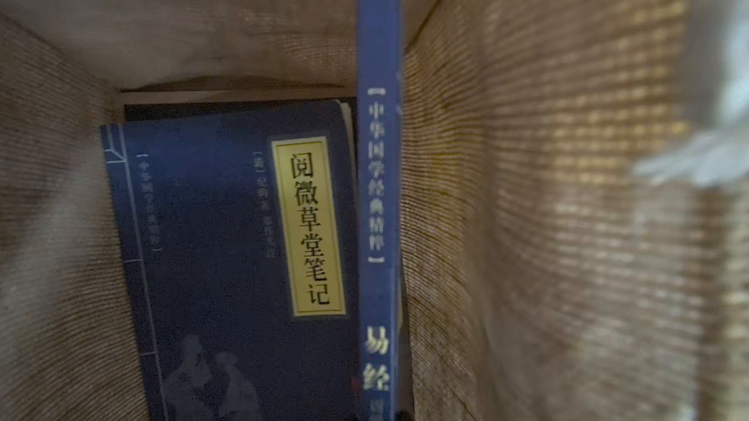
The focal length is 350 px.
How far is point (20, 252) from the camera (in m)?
0.127
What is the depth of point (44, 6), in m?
0.114
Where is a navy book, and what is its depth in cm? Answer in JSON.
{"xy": [231, 187], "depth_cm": 18.1}
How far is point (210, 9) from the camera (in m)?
0.117
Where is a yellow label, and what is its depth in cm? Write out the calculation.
Pixel: (304, 183)
Opposite edges: (298, 139), (320, 315)
Size in the image = √((320 - 298)² + (315 - 139)²) = 177 px
Actual size ≈ 9.0 cm
Distance from the camera = focal length × actual size / size in the image = 350 × 9.0 / 177 = 17.8 cm
